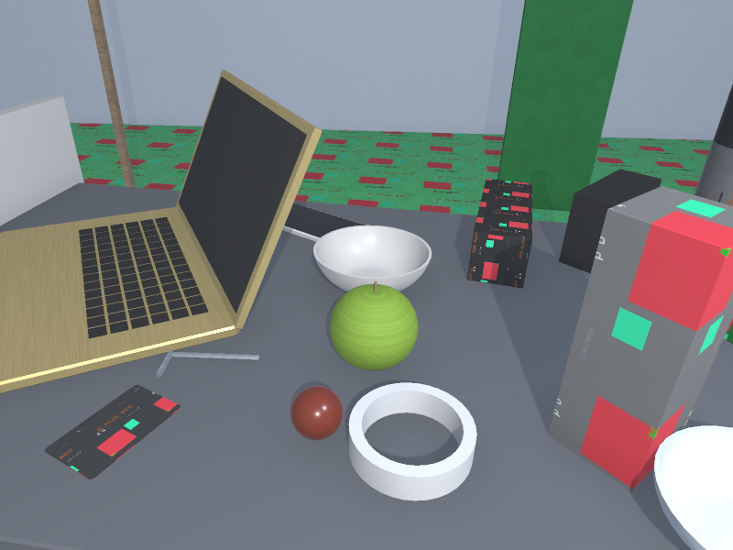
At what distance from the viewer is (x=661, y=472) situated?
1.216 feet

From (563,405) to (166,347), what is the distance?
1.155ft

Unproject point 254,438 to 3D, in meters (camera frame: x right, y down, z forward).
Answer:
(-0.087, 0.127, 0.418)

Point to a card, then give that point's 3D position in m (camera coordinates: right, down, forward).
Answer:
(112,431), at (-0.199, 0.122, 0.420)

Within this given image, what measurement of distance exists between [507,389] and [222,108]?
1.625 ft

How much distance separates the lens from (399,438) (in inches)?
16.62

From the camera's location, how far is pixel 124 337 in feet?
1.662

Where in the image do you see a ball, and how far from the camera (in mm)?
(316, 412), 396 mm

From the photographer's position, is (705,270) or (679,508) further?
(679,508)

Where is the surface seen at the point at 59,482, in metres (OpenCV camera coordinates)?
(-0.216, 0.146, 0.378)

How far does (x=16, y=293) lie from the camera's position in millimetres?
569

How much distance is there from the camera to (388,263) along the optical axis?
659 millimetres

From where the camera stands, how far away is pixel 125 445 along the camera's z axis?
1.336ft

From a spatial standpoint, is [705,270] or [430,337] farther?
[430,337]

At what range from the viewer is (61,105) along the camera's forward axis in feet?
2.749

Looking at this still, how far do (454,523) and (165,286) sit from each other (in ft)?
1.289

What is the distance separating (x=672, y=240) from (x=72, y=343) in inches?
19.41

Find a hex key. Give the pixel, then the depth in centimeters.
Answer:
(203, 357), 49.9 centimeters

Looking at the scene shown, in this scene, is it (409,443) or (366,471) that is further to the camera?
(409,443)

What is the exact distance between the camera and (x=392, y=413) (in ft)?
1.460
